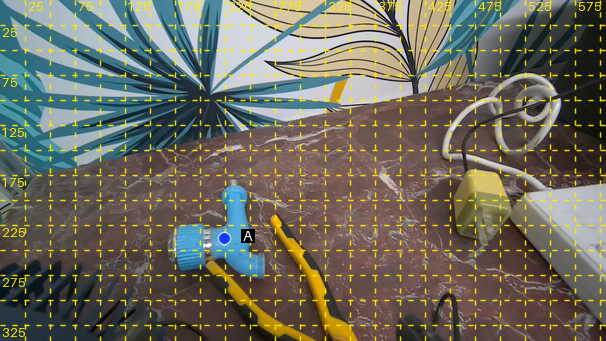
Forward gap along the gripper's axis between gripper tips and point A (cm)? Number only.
11.7

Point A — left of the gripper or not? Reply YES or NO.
YES

